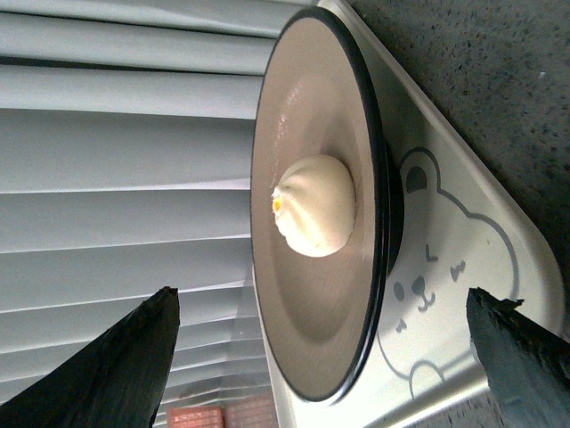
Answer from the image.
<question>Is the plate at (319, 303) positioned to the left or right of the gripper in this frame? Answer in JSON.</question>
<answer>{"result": "right"}</answer>
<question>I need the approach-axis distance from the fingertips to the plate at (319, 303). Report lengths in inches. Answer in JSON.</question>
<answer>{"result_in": 3.8}</answer>
